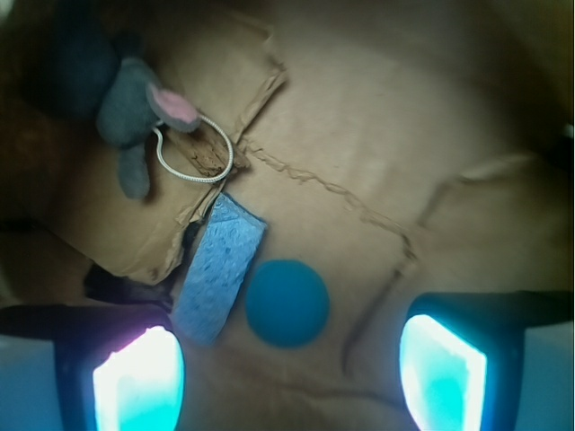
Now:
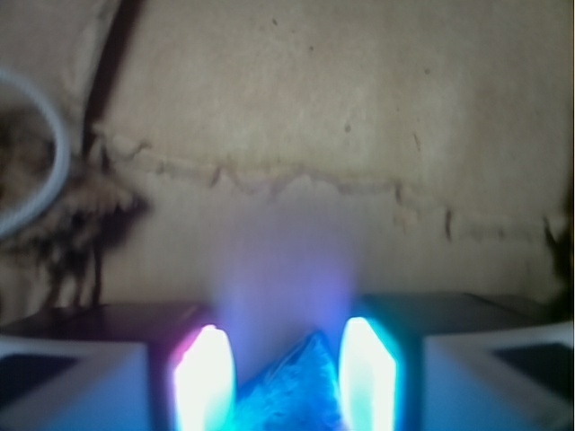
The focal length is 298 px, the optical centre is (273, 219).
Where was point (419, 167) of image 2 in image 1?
[359, 190]
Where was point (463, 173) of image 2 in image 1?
[376, 198]
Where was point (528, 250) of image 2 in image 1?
[396, 239]
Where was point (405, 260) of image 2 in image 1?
[342, 224]
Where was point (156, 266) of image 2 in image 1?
[249, 194]
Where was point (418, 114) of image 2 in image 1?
[365, 170]
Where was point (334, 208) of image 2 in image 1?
[321, 195]
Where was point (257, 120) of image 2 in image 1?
[303, 153]
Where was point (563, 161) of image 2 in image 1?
[425, 207]
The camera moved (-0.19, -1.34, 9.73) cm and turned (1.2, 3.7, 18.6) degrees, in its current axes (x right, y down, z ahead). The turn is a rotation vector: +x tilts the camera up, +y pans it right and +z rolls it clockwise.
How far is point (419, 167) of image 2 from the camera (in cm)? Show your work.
Same point in image 1: (359, 190)
Lens distortion: small
With the camera's turn undone = (359, 190) rotated by (-1.2, -3.7, -18.6) degrees = (326, 174)
Shift in x = 326 - 419 = -93 px
Pixels from centre = 326 - 273 = 53 px
Depth = (focal length × move right - pixels from centre × move ahead) / shift = (298 × (-0.19) - 53 × 9.73) / (-93) = (-56.62 - 515.69) / (-93) = -572.31 / (-93) = 6.2 cm
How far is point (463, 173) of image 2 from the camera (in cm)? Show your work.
Same point in image 1: (376, 198)
Lens distortion: too large to triangulate
Depth by eye ≈ 6.1 cm
